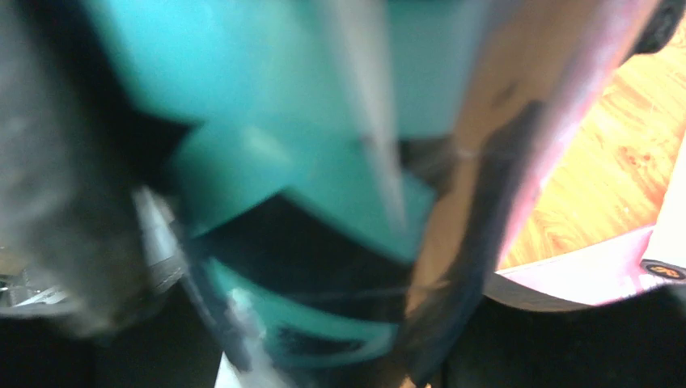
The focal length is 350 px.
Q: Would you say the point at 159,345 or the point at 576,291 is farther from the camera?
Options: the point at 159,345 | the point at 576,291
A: the point at 576,291
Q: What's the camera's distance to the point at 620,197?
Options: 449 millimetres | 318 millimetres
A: 318 millimetres
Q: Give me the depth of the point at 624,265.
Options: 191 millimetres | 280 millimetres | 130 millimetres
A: 280 millimetres
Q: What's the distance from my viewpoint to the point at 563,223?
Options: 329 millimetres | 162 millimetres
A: 329 millimetres
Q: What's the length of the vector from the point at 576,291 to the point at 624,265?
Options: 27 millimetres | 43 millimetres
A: 43 millimetres
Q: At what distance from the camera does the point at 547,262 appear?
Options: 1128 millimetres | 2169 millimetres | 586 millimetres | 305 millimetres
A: 305 millimetres
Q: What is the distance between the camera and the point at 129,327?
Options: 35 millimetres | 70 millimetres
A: 70 millimetres
